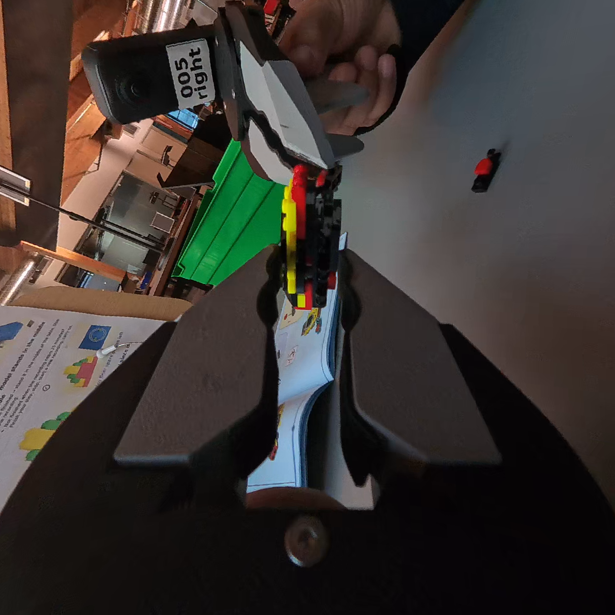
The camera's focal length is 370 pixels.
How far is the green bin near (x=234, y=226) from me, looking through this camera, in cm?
I'd estimate 46.0 centimetres.
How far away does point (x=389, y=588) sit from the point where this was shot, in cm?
Around 4.8 centimetres.
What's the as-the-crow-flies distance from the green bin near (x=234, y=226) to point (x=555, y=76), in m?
Close to 0.360 metres.
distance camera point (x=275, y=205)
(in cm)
I'd estimate 43.1 centimetres.
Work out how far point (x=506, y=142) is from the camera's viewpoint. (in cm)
About 18.4 centimetres from the camera.
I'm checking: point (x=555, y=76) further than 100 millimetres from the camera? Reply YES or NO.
YES
